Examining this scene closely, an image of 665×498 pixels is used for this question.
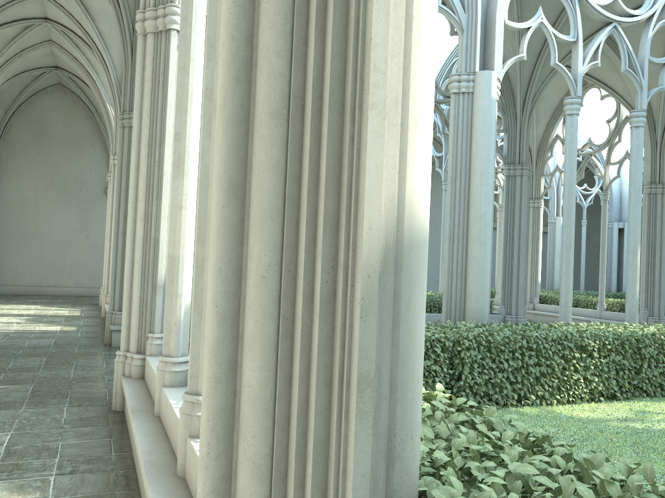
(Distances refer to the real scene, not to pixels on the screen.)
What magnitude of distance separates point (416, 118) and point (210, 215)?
5.81 feet

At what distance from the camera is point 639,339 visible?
23.6 ft

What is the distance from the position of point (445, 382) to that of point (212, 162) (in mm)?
4301

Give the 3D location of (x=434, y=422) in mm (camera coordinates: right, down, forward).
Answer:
(455, 777, 2577)

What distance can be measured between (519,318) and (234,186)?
12550mm

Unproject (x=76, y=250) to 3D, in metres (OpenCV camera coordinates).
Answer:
(-9.51, 0.06, 21.42)

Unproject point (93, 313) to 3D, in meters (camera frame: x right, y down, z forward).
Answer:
(-6.30, 1.71, 15.20)

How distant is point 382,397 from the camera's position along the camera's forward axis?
4.89 ft

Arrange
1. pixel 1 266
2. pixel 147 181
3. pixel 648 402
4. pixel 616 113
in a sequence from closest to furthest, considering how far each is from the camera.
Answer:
pixel 147 181 → pixel 648 402 → pixel 616 113 → pixel 1 266

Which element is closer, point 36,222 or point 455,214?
point 455,214

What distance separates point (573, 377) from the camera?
21.7 ft

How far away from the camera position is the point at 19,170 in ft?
68.0

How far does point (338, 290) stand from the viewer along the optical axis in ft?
4.69

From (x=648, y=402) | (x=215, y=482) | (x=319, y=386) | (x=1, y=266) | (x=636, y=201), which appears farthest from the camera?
(x=1, y=266)

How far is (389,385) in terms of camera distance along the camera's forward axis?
164cm

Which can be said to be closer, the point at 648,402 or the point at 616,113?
the point at 648,402

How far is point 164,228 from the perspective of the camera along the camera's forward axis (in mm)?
5667

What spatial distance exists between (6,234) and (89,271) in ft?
10.1

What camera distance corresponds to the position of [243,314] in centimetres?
156

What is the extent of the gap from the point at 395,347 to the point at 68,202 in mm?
22152

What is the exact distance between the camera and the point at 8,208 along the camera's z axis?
20.6 meters

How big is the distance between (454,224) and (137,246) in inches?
151

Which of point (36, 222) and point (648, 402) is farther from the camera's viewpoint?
point (36, 222)
